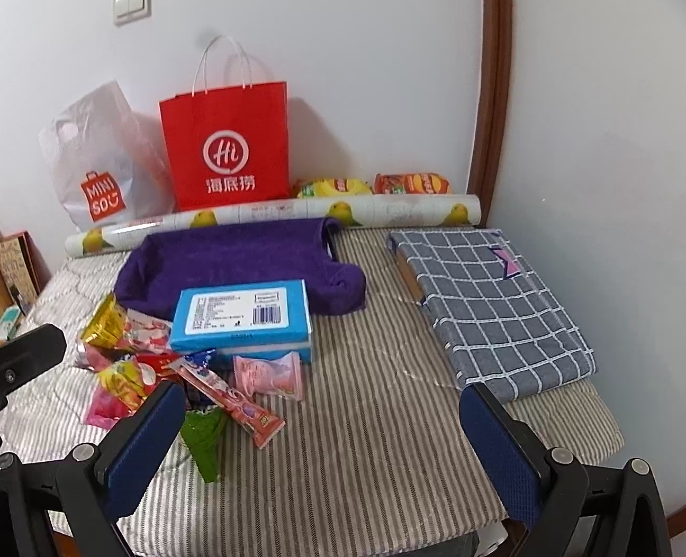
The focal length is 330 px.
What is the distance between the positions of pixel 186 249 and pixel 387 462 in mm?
475

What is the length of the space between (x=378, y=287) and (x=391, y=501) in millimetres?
308

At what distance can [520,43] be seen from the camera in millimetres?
499

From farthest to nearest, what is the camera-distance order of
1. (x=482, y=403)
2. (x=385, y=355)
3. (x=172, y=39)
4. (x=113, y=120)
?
(x=172, y=39), (x=113, y=120), (x=385, y=355), (x=482, y=403)

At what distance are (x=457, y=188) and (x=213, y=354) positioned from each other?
0.726 m

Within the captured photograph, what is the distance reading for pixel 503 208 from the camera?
0.722 m

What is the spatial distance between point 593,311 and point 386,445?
458 mm

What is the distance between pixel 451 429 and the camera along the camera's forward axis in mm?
301

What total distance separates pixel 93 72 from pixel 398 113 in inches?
27.90

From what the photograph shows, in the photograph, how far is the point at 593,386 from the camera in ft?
1.095

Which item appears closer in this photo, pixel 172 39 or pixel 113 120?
pixel 113 120

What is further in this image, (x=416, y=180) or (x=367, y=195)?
(x=416, y=180)

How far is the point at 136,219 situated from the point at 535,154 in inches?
32.53

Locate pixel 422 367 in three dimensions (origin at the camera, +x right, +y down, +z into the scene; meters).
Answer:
(0.094, 0.104, 0.366)

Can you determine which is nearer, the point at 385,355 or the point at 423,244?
the point at 385,355

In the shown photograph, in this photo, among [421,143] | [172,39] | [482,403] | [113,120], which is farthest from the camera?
[421,143]

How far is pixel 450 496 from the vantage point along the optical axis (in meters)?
0.244

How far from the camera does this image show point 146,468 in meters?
0.070

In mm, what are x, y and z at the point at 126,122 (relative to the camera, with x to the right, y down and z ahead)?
(-391, -292, 451)

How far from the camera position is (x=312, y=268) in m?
0.507

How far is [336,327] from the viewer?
1.367 feet

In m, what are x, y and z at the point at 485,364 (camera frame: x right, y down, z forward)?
(0.162, 0.095, 0.337)

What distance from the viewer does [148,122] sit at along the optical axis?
1.841 ft
